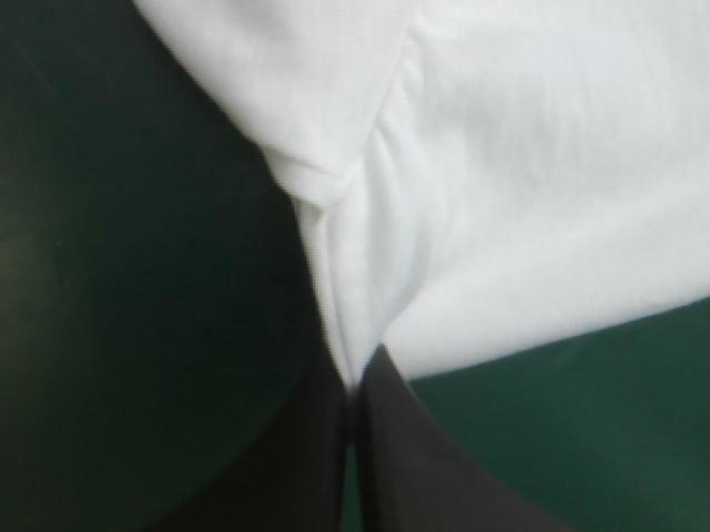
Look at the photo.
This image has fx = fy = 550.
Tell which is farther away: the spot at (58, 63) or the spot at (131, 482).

spot at (131, 482)

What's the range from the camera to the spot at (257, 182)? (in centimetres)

13.7

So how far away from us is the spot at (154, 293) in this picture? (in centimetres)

13.7

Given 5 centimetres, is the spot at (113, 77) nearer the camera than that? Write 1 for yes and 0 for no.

0

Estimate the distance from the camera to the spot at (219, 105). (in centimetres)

13.2

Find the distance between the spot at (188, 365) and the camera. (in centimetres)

14.2

